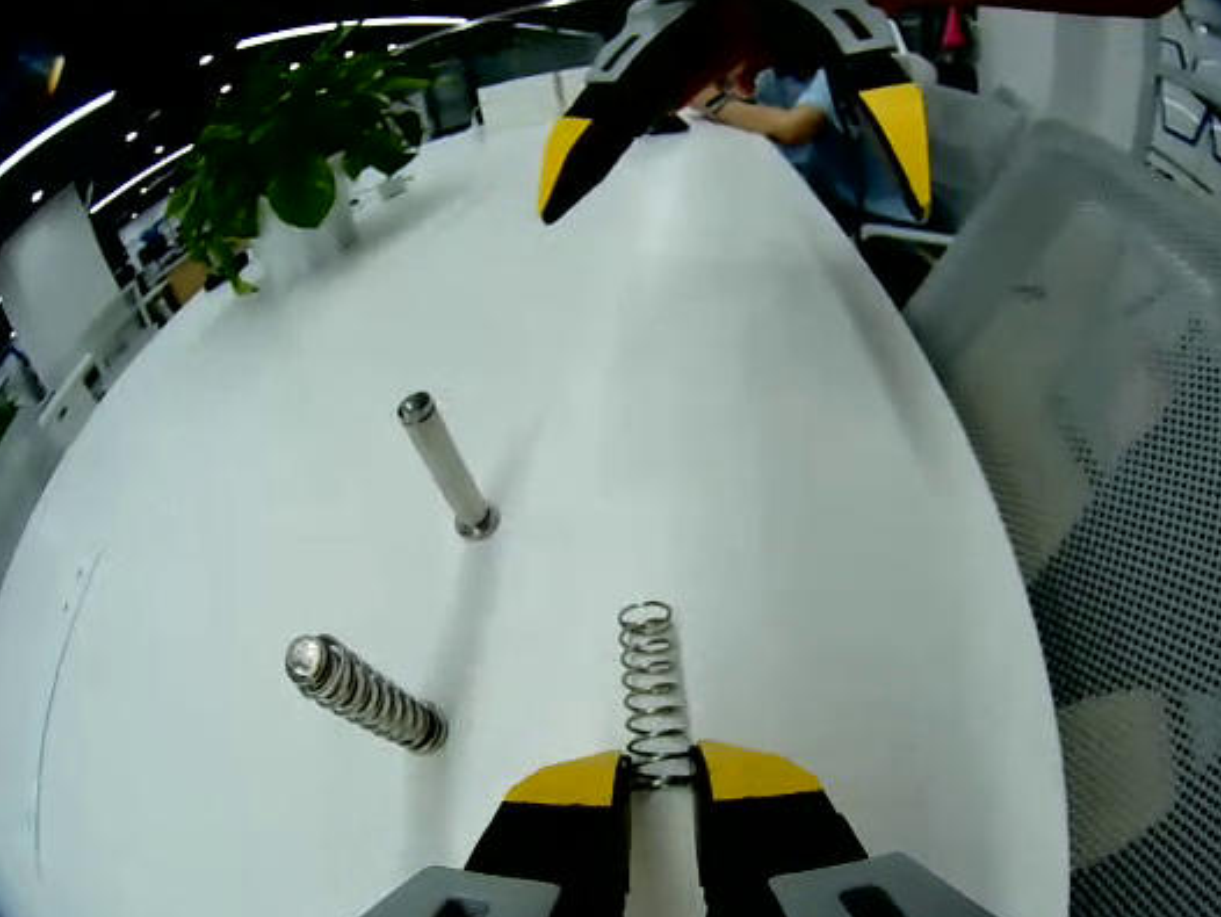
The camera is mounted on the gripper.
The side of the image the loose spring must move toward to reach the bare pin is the left.
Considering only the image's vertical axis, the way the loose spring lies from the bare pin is down.
